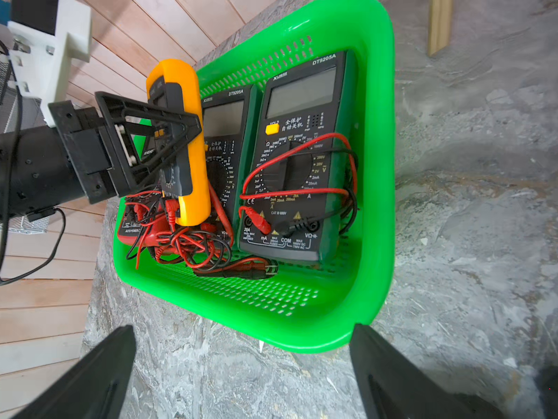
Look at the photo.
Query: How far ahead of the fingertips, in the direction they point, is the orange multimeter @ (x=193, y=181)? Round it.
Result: Approximately 14 centimetres.
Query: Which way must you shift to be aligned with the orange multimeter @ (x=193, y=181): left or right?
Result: Left.
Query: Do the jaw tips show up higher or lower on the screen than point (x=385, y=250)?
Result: Lower.
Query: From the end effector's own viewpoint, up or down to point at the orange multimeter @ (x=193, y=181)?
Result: Up.
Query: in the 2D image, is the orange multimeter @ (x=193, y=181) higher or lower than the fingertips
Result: Higher.
